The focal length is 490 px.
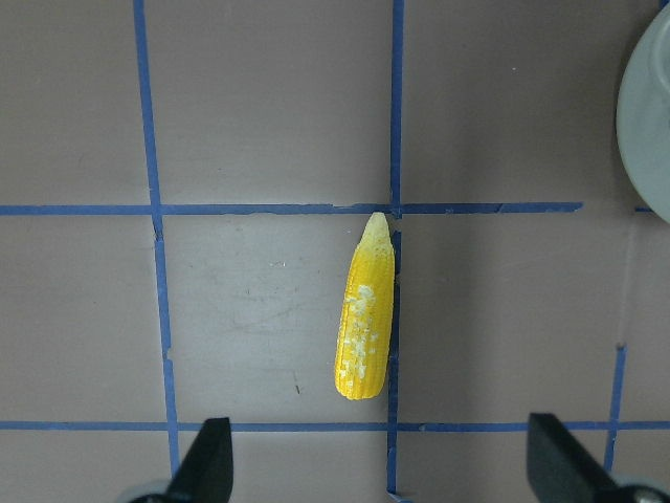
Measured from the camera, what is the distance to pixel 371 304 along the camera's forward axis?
0.44m

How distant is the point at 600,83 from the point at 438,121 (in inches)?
5.91

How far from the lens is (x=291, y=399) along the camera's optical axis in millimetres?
516

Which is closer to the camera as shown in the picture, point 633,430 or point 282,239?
point 282,239

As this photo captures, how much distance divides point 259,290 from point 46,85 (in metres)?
0.27

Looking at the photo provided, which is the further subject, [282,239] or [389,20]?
[282,239]

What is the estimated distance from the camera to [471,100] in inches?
17.70

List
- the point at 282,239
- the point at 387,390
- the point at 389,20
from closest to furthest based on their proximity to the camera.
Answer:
the point at 389,20
the point at 282,239
the point at 387,390

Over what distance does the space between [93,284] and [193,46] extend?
9.90 inches

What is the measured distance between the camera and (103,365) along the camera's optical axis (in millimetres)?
509

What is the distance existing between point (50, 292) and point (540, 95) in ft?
1.68

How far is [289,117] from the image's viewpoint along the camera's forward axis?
455mm

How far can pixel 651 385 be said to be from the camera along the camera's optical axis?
507 mm

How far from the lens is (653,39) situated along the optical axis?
1.377 ft

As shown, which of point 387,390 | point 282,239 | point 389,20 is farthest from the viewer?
point 387,390

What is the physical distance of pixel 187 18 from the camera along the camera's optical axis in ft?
1.43

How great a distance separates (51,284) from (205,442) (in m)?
0.44

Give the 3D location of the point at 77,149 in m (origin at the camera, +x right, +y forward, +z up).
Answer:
(-0.251, 0.463, 0.096)

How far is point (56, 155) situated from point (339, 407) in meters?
0.38

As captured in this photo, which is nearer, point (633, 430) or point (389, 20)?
point (389, 20)

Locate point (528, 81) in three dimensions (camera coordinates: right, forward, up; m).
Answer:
(0.168, 0.446, 0.154)

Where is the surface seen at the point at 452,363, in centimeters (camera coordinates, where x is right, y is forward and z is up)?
(11.2, 50.5, -11.6)

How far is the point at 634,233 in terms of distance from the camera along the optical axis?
1.552 ft
